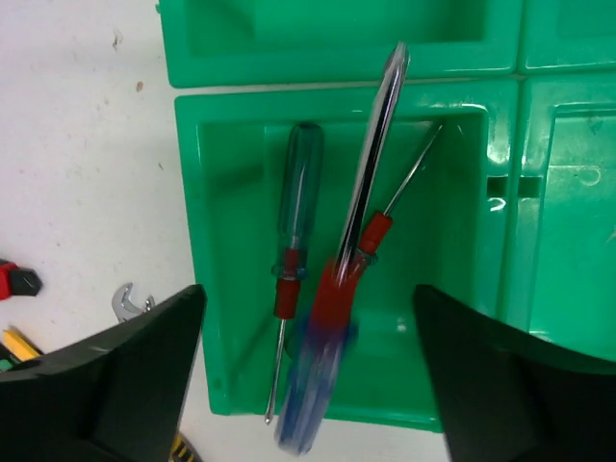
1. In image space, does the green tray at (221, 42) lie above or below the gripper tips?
above
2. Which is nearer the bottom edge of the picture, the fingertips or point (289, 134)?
the fingertips
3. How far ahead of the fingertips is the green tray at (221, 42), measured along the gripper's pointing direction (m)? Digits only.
0.085
